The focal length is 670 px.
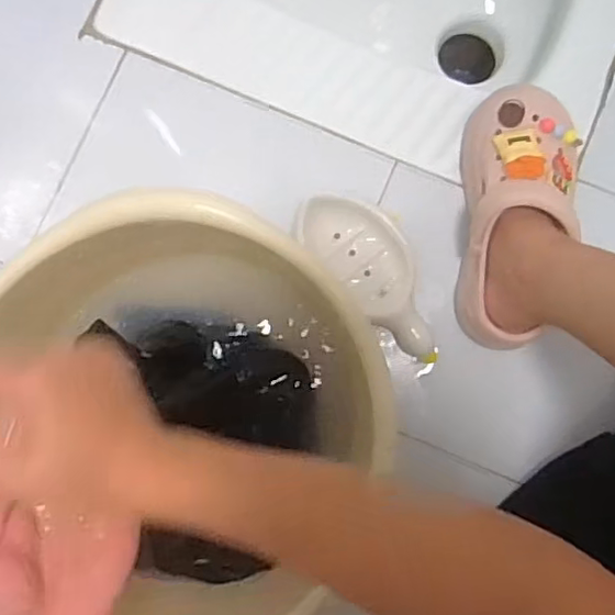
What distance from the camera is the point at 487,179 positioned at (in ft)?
1.959

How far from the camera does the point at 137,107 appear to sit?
70.5cm

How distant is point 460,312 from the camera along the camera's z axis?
2.129 ft

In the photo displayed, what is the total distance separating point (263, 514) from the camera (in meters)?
0.346

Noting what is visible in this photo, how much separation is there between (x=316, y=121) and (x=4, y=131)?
0.313 meters

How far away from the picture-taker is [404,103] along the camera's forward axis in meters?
0.676

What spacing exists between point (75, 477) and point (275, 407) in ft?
0.939

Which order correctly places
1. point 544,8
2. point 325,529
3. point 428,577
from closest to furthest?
1. point 428,577
2. point 325,529
3. point 544,8

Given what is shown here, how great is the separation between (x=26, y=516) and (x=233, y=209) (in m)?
0.237

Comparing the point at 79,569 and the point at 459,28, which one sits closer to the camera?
the point at 79,569

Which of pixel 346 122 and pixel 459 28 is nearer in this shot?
pixel 346 122

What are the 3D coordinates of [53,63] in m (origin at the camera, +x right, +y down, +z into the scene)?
(-0.258, -0.251, 0.685)

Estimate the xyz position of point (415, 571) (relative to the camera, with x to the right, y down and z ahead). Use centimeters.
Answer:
(4.8, 11.5, 30.5)

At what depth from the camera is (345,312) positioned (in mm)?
492

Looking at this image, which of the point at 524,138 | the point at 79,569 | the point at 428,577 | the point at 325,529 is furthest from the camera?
the point at 524,138

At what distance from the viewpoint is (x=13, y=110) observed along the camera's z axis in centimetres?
68.3

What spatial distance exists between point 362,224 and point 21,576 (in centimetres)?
39.4

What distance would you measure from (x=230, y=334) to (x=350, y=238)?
0.466 ft

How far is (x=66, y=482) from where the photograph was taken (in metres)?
0.338

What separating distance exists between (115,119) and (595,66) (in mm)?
509

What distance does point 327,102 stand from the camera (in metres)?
0.678

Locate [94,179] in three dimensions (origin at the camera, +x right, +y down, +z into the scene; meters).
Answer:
(-0.221, -0.136, 0.712)

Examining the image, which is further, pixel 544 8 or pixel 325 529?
pixel 544 8
